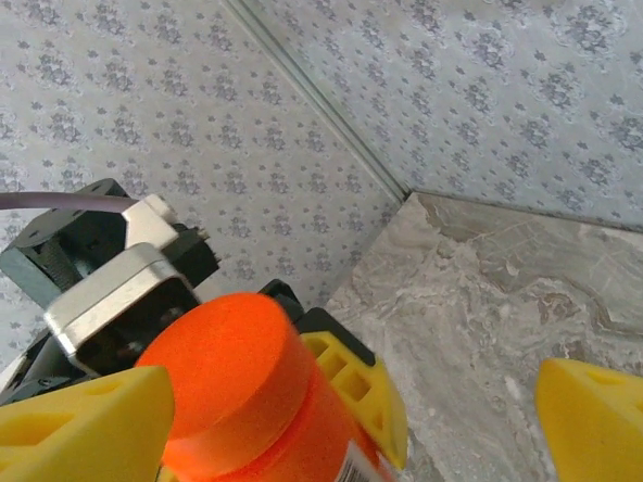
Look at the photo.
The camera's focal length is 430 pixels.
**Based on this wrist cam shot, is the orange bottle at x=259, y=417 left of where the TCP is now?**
yes

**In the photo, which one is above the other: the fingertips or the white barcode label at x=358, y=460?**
the fingertips

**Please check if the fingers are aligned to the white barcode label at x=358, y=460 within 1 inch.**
no

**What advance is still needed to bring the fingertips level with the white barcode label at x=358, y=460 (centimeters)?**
about 2.2 centimeters

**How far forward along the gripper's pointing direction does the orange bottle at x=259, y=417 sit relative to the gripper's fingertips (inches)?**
about 0.2 inches

